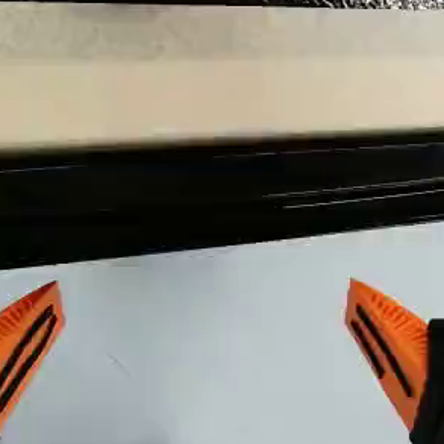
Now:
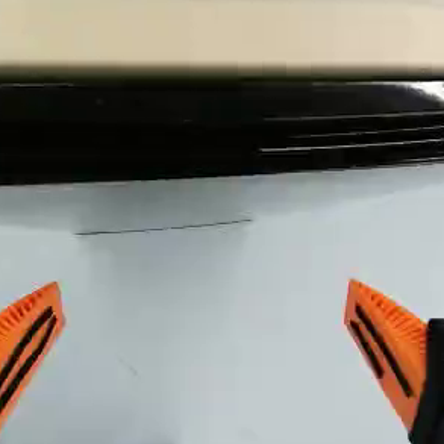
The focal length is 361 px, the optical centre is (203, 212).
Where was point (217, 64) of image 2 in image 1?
[170, 139]
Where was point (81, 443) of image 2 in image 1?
[75, 443]
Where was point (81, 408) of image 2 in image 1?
[74, 409]
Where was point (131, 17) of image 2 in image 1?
[66, 89]
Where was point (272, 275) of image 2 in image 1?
[264, 273]
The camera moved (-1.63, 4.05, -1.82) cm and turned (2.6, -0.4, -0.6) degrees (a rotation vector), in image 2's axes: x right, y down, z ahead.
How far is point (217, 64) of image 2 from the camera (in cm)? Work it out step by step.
Same point in image 1: (170, 139)
Lens distortion: small
Corrected for the turn = (170, 139) rotated by (-2.6, 0.4, 0.6) degrees = (173, 156)
Shift in y = 156 - 64 = 92 px
Pixels from centre = 156 - 212 = -56 px
Depth = (focal length × move down - pixels from centre × move ahead) / shift = (361 × 4.05 - (-56) × (-1.82)) / 92 = (1462.05 - 101.92) / 92 = 1360.13 / 92 = 14.8 cm
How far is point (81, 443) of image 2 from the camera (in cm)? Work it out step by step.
Same point in image 1: (75, 443)
Lens distortion: small
Corrected for the turn = (75, 443) rotated by (-2.6, 0.4, 0.6) degrees = (71, 465)
Shift in y = 465 - 443 = 22 px
Pixels from centre = 465 - 212 = 253 px
Depth = (focal length × move down - pixels from centre × move ahead) / shift = (361 × 4.05 - 253 × (-1.82)) / 22 = (1462.05 - (-460.46)) / 22 = 1922.51 / 22 = 87.4 cm
